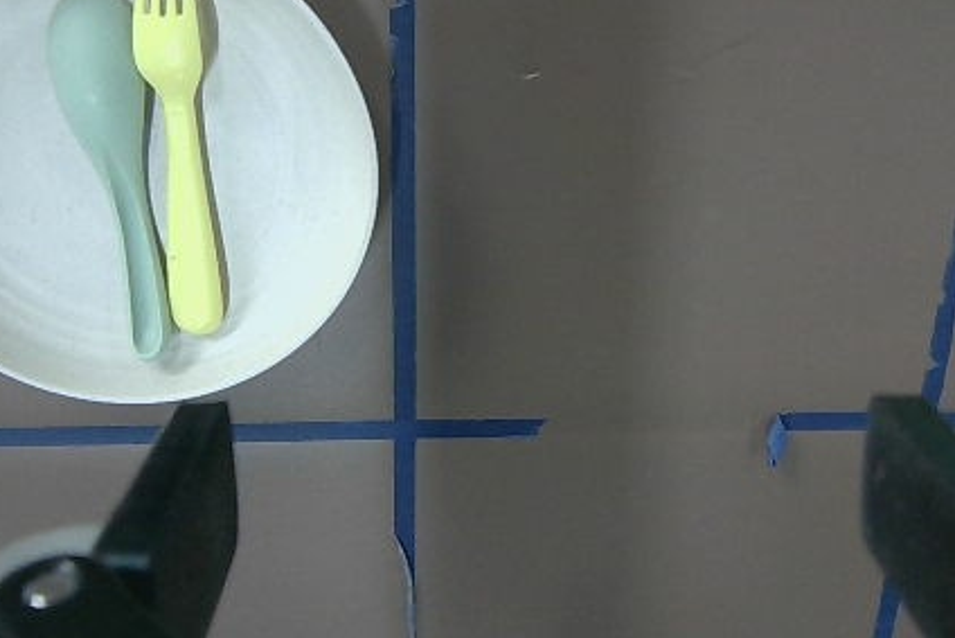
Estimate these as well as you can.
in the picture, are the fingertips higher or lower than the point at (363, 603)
higher

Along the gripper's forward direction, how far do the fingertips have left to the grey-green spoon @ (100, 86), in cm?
24.5 cm

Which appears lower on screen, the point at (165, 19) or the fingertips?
the fingertips

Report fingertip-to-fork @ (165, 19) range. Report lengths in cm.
27.7 cm

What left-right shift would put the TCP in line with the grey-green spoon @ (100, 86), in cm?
left: 15.7 cm

